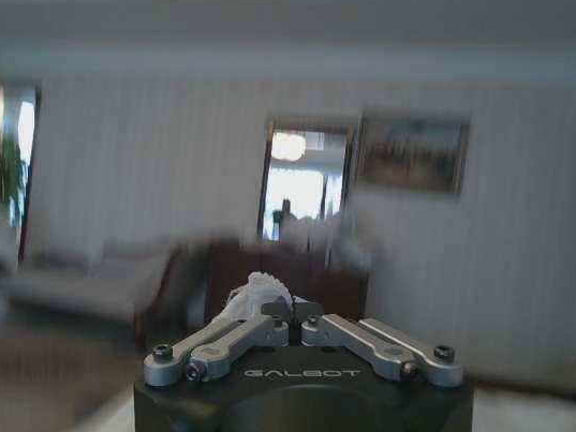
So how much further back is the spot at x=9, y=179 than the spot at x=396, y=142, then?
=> The spot at x=9, y=179 is 0.76 m farther back.
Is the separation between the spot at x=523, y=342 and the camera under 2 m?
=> No.
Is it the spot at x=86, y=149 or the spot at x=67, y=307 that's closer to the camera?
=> Closer: the spot at x=67, y=307
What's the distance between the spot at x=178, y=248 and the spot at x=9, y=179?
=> Somewhere around 2.44 m.
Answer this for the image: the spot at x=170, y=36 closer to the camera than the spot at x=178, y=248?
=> No.
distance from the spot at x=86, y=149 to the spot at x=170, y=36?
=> Roughly 1.32 m.
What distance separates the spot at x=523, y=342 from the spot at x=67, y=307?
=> About 3.34 m, straight-line.
